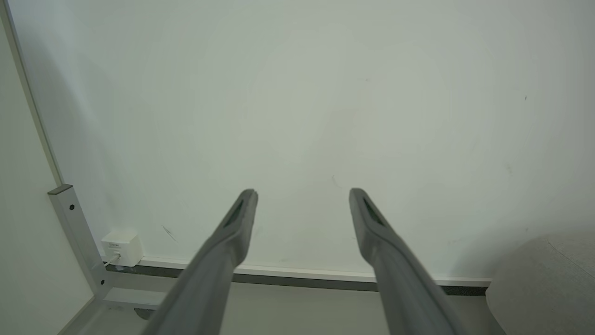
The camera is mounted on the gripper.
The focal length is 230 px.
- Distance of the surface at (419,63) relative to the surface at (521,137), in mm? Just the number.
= 315
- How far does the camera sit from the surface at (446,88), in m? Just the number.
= 0.486
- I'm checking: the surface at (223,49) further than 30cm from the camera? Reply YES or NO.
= YES
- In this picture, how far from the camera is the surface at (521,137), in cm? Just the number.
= 51.6
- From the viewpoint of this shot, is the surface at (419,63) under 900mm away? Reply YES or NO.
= YES
